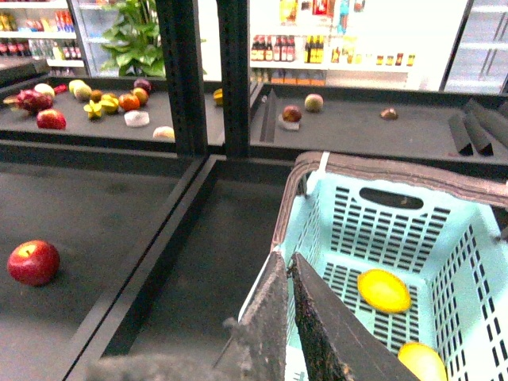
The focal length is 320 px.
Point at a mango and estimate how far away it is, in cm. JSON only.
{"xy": [422, 361], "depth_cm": 41.7}
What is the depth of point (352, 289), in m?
0.580
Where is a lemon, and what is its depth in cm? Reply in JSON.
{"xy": [385, 291], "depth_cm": 52.9}
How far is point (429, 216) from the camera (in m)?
0.534
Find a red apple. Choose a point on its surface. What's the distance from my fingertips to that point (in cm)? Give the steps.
Where the fingertips would meet: at (281, 261), depth ≈ 10.2 cm
Red apple: at (34, 263), depth ≈ 57.4 cm
Forward = object depth - fingertip depth = 57.4 - 10.2 = 47.2 cm
Right of the fingertips ≈ -41.0 cm
Down from the fingertips ≈ 10.3 cm
Straight-line distance = sqrt(forward^2 + right^2 + down^2) = sqrt(47.2^2 + (-41.0)^2 + 10.3^2) = 63.4 cm
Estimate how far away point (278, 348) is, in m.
0.060
